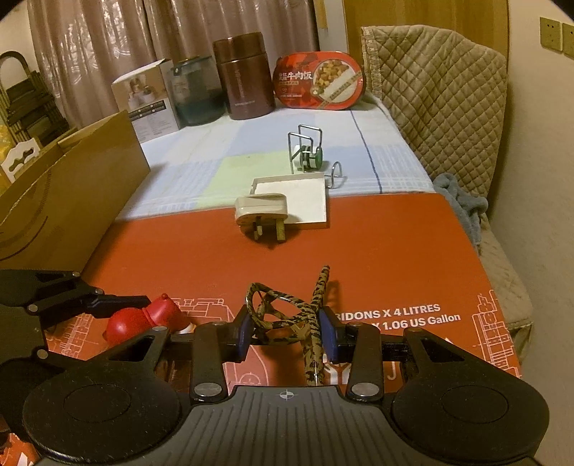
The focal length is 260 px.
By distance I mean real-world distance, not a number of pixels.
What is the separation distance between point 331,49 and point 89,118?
1.65 meters

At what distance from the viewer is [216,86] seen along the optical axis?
53.2cm

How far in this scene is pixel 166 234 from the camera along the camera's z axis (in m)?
0.30

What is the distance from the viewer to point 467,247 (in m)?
0.22

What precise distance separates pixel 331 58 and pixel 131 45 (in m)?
1.42

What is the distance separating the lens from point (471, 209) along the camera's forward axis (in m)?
0.57

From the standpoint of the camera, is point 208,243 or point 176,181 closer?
point 208,243

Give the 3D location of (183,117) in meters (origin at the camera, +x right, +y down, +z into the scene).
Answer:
(-0.247, -0.316, 0.560)

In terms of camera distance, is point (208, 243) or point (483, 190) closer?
point (208, 243)

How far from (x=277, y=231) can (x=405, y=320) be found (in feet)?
0.46

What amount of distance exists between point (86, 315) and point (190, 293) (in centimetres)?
13.3

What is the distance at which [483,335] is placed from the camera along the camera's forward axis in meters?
0.16

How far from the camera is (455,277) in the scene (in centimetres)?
19.8

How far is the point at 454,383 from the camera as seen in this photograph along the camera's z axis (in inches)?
2.05

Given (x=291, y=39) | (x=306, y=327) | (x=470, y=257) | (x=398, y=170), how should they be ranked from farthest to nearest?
1. (x=291, y=39)
2. (x=398, y=170)
3. (x=470, y=257)
4. (x=306, y=327)

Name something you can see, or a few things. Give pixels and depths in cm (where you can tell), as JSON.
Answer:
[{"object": "white tray", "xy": [305, 197], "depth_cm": 29.7}, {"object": "leopard-print hair clip", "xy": [287, 315]}, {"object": "checked cloth", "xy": [201, 172], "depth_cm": 39.2}, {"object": "green-white roll", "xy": [307, 153], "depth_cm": 32.5}, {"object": "cardboard box", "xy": [64, 200], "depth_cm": 24.2}, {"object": "brown canister", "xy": [244, 75], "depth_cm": 47.1}]

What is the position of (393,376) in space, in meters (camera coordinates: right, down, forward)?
(0.066, 0.079, 0.141)

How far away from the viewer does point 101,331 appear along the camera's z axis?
8.26 inches
